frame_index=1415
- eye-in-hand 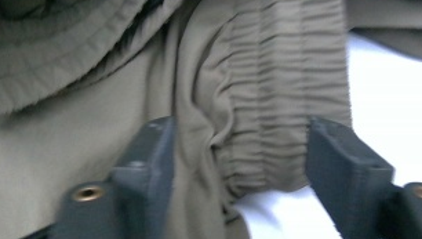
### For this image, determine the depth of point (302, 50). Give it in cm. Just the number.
10.0

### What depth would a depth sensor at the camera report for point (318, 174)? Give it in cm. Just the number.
8.3

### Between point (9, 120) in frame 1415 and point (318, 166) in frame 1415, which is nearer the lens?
point (318, 166) in frame 1415

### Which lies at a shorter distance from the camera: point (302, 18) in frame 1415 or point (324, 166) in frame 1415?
point (324, 166) in frame 1415

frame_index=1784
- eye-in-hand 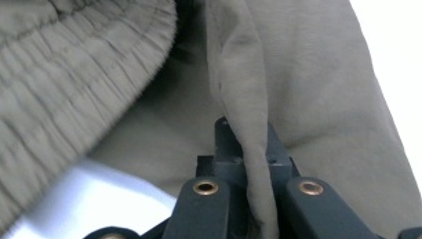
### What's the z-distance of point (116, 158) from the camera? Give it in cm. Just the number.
14.7

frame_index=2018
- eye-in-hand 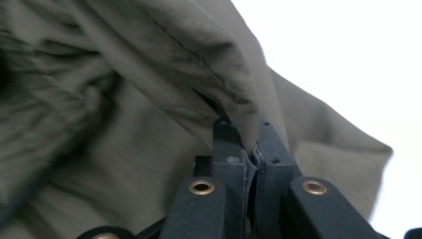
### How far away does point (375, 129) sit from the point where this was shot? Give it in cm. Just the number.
21.1

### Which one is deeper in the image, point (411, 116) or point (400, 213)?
point (411, 116)

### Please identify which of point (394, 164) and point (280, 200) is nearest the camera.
point (280, 200)

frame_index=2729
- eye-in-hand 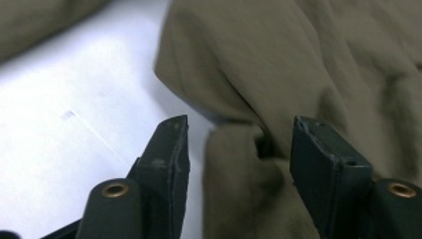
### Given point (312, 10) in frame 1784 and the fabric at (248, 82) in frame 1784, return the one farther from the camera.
point (312, 10) in frame 1784

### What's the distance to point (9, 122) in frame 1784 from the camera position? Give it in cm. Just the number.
10.8

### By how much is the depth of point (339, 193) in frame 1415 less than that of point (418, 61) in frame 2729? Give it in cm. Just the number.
13.1

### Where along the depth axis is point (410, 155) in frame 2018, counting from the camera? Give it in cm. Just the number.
20.6

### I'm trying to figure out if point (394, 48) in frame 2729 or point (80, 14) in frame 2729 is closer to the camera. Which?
point (80, 14) in frame 2729

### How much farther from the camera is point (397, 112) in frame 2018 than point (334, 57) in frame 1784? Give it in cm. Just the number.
8.9

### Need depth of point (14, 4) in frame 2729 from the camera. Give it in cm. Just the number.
15.4

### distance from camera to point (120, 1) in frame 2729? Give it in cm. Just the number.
17.8

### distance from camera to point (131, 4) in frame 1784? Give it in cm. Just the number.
14.9

